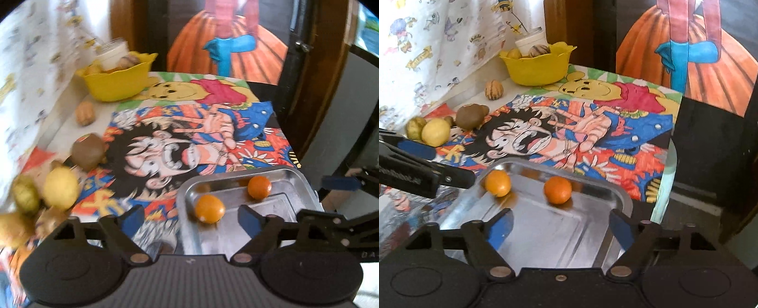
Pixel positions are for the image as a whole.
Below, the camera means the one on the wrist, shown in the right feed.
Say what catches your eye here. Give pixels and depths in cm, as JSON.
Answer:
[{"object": "bowl", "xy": [537, 67], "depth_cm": 47.5}]

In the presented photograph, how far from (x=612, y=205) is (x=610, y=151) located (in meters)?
0.109

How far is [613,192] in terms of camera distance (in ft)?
0.765

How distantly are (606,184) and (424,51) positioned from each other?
44.8 cm

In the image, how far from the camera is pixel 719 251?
5.6 centimetres

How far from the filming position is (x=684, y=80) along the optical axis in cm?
67.6

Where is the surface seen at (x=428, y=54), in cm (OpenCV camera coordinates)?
(-30.1, -22.3, 33.3)

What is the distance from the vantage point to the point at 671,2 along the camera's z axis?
0.517 metres

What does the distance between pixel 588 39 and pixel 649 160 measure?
0.632 meters

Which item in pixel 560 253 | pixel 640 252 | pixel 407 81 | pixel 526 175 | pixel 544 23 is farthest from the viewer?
pixel 544 23

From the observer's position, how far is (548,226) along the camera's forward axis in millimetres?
218

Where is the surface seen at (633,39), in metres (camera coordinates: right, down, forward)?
(0.254, -0.444, 0.679)

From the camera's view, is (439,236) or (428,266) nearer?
(428,266)

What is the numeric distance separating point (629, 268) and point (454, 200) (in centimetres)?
25.6

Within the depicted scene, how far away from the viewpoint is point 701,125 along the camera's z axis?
2.435 feet

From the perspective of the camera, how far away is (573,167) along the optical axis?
29.0 cm

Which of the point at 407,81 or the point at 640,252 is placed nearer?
the point at 640,252

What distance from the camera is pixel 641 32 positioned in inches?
25.50
